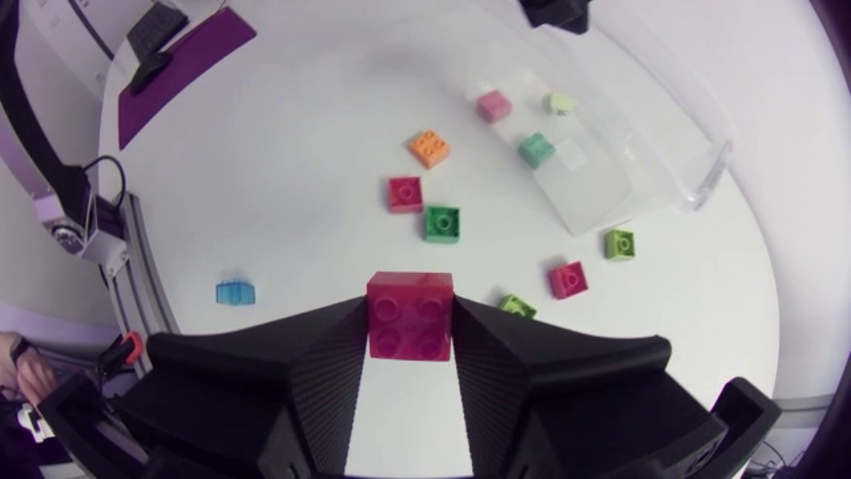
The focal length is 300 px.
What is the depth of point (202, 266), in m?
0.291
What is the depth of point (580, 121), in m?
0.199
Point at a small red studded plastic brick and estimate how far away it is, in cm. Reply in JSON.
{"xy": [406, 190], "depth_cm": 30.4}
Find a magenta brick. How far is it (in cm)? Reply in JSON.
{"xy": [408, 297], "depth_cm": 9.8}
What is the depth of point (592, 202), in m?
0.245
